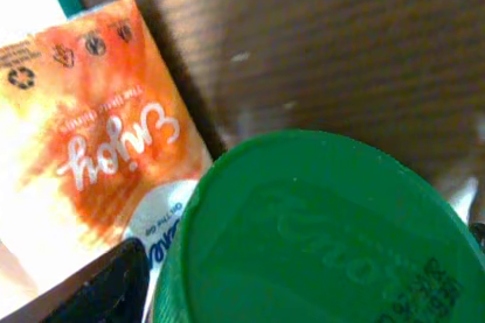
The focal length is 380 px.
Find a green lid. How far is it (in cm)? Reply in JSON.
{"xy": [325, 248], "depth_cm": 6.6}
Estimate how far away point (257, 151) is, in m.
0.079
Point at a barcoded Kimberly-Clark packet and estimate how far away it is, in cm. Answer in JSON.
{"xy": [64, 142], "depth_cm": 8.2}
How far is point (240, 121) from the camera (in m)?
0.109
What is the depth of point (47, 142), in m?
0.079
